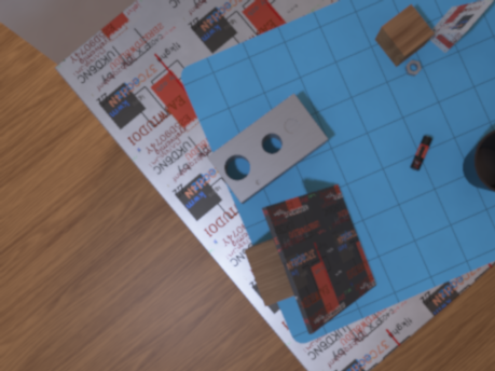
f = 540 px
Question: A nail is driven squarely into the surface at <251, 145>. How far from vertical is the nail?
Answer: 0 degrees

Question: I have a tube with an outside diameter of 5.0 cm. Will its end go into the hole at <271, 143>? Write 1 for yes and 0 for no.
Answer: 0

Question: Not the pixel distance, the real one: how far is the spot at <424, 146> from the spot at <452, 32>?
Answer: 15.5 cm

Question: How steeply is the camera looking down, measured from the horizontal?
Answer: 85 degrees

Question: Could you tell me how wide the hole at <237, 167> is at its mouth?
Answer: 3.6 cm

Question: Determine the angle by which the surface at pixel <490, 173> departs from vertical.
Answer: 90 degrees

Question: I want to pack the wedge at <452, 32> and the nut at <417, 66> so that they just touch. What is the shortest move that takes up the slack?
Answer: 3.9 cm

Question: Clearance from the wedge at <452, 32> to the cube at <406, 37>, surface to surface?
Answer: 1.0 cm

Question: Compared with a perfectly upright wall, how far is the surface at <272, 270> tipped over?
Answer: 90 degrees

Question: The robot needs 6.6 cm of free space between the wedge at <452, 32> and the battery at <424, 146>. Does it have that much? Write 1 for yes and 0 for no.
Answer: 1

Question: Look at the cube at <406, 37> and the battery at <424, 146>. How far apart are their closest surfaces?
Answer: 10.7 cm

